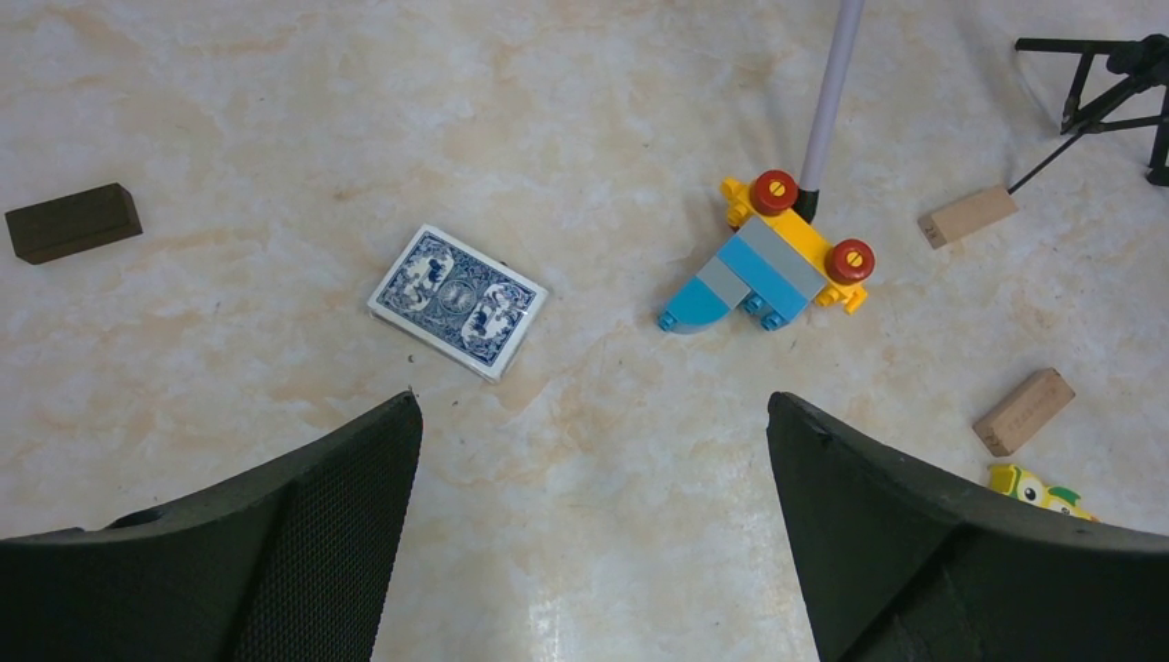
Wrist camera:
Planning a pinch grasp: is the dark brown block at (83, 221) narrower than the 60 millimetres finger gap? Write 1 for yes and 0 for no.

1

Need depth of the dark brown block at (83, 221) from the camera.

about 34.6 centimetres

